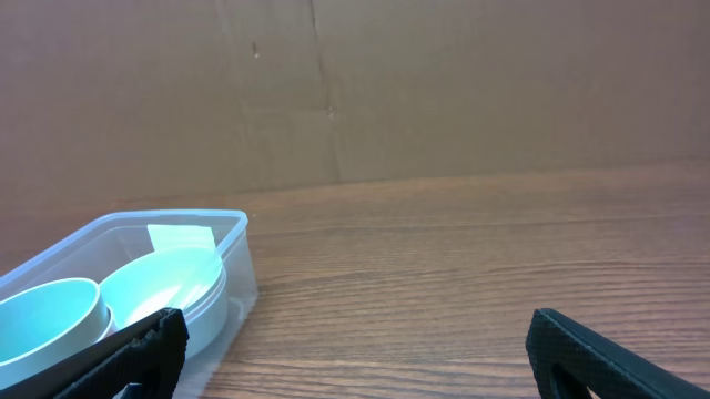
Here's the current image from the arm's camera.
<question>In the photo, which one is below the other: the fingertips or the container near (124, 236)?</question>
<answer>the fingertips</answer>
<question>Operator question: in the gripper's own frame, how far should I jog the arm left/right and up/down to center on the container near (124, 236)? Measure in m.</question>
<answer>0.255 metres left and 0.133 metres down</answer>
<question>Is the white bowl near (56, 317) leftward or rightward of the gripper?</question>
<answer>left</answer>
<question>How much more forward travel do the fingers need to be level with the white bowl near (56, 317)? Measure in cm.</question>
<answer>11.6 centimetres</answer>
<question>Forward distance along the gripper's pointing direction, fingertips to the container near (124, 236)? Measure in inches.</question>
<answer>10.7 inches</answer>
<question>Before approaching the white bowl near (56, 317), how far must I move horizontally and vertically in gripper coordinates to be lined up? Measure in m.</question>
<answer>0.205 metres left and 0.106 metres down</answer>
